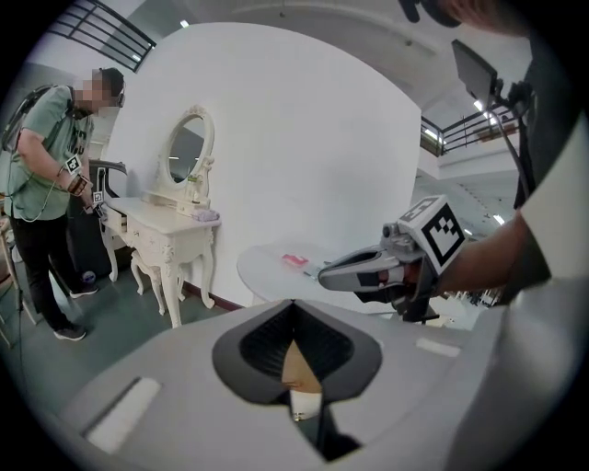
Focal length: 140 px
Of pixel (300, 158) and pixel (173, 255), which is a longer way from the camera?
pixel (300, 158)
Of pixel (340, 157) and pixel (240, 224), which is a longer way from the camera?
pixel (240, 224)
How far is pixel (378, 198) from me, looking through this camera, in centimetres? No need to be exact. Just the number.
80
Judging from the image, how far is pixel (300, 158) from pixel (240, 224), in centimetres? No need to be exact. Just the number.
58
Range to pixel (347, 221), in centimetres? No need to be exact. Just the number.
85
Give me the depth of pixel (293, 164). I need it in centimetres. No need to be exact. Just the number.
81
